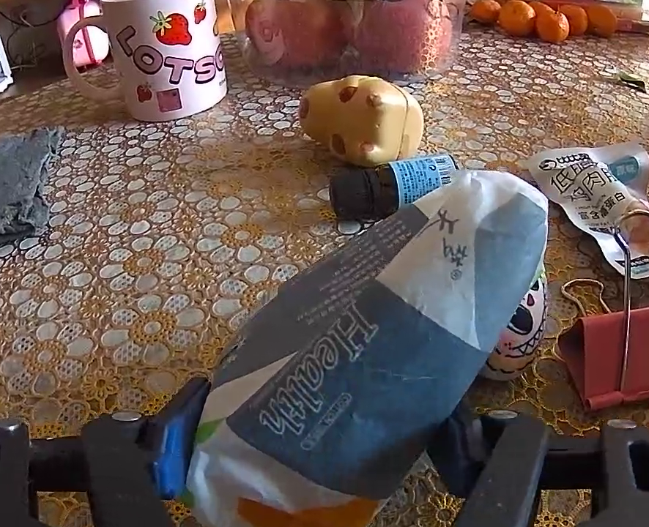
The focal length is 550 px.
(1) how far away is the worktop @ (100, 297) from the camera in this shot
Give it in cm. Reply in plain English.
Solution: Relative to the camera, the worktop @ (100, 297) sits at a depth of 23.3 centimeters.
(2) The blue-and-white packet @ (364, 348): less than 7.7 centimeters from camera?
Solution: no
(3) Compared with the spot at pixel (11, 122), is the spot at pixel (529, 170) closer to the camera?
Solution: yes
